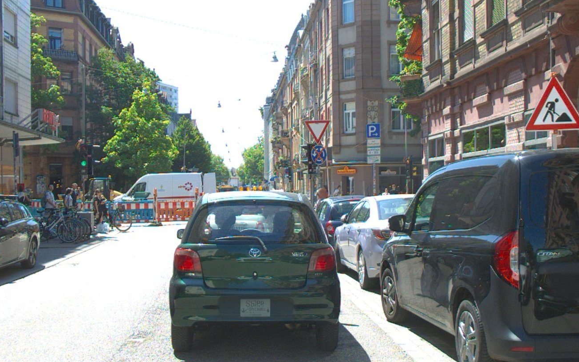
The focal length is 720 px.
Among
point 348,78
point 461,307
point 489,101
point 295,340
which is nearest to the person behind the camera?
point 461,307

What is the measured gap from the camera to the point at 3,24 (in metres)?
28.0

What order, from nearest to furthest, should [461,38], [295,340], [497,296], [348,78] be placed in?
[497,296], [295,340], [461,38], [348,78]

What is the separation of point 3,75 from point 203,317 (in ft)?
80.3

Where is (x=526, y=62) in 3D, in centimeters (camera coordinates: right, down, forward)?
(545, -259, 1679)

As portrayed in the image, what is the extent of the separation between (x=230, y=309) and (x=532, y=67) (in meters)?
12.6

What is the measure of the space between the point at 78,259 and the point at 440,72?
12.7 metres

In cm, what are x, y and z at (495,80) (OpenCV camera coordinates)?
(534, -248, 1891)

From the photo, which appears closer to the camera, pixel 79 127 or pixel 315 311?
pixel 315 311

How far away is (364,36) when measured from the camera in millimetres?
48246

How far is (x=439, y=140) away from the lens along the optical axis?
25359mm

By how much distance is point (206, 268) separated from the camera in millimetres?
6576

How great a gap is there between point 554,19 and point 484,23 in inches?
258

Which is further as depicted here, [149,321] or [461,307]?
[149,321]

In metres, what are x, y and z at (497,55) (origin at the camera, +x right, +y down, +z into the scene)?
(5.30, -3.07, 18.67)

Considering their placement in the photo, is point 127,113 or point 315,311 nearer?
point 315,311

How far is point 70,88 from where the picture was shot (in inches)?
2347

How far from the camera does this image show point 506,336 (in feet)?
18.5

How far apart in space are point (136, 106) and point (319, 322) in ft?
162

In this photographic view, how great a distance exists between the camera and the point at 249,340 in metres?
7.12

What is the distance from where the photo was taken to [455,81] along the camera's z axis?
21.7m

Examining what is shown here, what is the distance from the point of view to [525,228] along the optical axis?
580 cm

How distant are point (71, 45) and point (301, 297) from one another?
5770 centimetres
